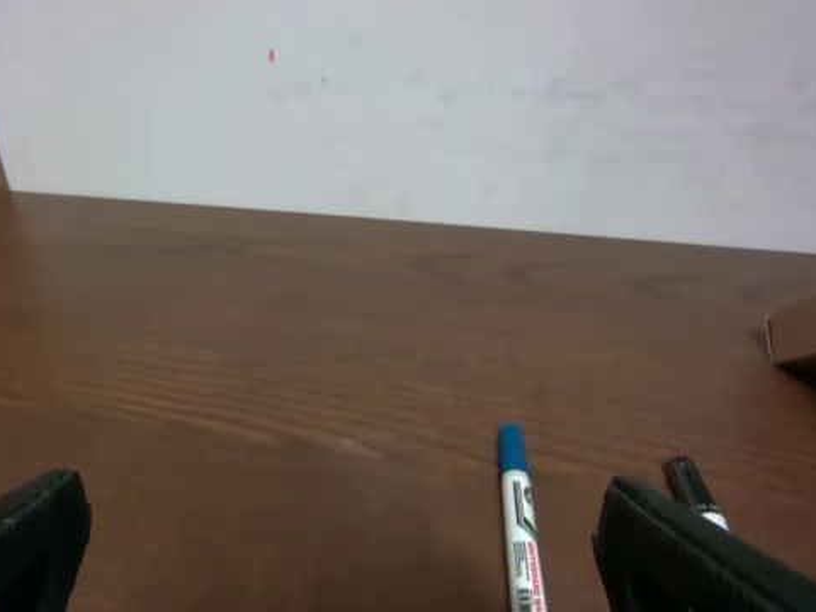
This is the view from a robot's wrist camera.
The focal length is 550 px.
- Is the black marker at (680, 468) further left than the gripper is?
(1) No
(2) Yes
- (1)
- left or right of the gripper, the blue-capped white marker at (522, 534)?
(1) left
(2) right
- (2)
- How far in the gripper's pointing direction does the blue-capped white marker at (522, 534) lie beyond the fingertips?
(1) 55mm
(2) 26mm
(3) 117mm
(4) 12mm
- (3)
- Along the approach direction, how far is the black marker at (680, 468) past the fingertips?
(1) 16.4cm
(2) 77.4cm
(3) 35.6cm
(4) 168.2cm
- (1)
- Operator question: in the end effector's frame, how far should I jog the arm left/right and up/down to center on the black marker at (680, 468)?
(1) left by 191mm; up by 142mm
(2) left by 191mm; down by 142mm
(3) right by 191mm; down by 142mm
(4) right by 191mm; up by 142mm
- (3)
